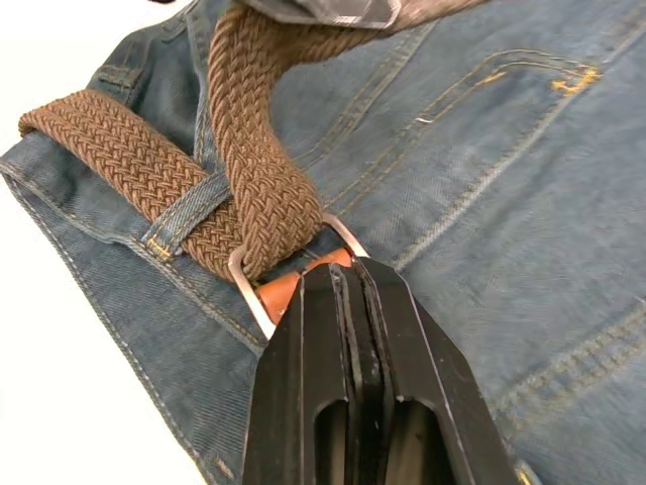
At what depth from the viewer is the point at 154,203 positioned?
13.1 centimetres

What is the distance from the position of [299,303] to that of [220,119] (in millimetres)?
56

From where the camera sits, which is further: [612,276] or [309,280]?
[612,276]

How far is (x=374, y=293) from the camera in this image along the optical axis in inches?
2.85

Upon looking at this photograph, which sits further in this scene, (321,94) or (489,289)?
(321,94)

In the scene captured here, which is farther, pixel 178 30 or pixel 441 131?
pixel 178 30

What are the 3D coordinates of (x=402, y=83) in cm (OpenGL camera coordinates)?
(3.9, 7.5, -19.1)

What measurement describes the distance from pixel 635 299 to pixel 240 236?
12.7 cm

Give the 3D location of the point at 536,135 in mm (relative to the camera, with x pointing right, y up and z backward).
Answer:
(88, 42, -161)

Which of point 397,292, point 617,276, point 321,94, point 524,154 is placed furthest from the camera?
point 321,94

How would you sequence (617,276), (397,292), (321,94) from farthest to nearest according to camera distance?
(321,94) > (617,276) > (397,292)

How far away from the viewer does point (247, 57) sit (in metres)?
0.099

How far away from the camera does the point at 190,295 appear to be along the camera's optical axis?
0.130m

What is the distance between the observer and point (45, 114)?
6.07 inches

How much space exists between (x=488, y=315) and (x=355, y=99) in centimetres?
11.8

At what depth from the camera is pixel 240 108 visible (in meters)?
0.103

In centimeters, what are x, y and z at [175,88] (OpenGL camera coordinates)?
(-7.4, 7.5, -19.8)

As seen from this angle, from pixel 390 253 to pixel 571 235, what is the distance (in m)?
0.065

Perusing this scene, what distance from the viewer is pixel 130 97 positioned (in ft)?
0.631

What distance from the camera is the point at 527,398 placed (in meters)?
0.120

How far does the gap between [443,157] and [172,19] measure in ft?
0.587

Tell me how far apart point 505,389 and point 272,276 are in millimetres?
81

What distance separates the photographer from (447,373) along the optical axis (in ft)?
0.196
